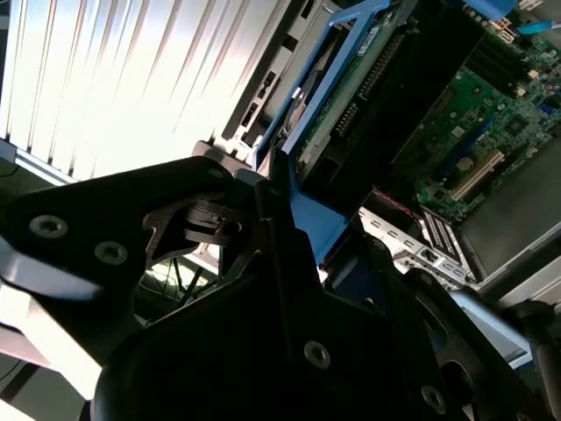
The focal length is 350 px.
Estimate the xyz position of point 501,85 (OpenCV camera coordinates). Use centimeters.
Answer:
(27.4, -15.2, 42.2)

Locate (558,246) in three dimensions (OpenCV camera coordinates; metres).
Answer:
(0.284, 0.038, 0.349)

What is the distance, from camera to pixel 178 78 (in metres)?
0.504

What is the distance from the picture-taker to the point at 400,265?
0.449m

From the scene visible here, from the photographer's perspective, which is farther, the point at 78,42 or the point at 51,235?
the point at 78,42

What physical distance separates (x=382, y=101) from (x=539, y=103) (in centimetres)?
43.1

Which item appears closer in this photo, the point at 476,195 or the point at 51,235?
the point at 51,235

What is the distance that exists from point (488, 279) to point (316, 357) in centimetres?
39.6

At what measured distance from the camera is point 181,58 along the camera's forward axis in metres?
0.489

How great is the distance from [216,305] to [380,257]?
6.7 centimetres

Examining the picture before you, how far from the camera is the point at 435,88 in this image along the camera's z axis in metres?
0.118

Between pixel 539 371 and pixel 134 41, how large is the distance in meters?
0.803

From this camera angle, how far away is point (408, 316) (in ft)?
0.298

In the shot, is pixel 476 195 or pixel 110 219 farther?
pixel 476 195

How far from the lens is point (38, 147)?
0.606 meters

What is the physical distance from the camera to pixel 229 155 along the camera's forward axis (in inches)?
21.66

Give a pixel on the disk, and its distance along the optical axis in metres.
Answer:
(352, 86), 0.130 metres

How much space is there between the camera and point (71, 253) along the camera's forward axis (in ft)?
0.218
